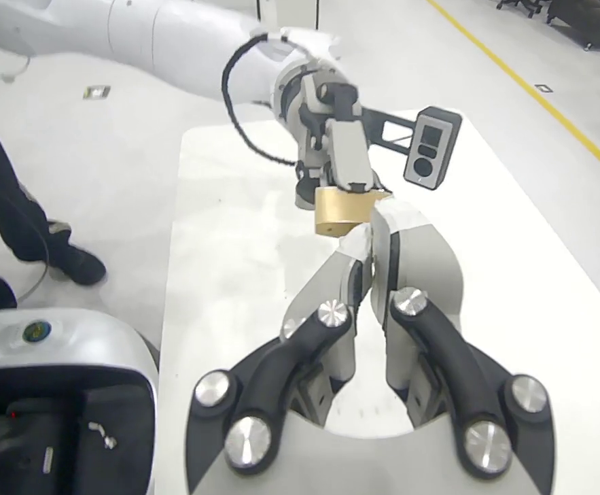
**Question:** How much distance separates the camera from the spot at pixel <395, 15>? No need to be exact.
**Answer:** 302 centimeters.

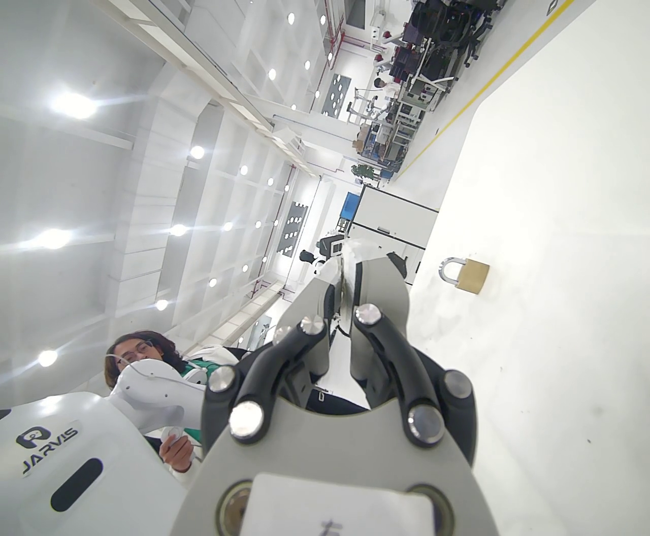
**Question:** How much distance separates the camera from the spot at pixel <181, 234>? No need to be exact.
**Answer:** 401 centimeters.

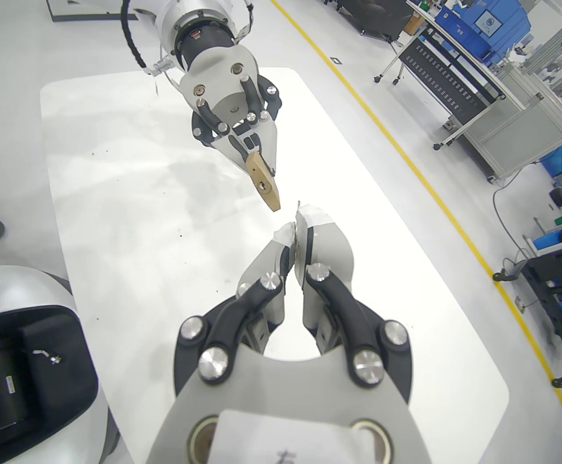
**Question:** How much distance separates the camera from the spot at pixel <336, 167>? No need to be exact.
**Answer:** 49 centimeters.

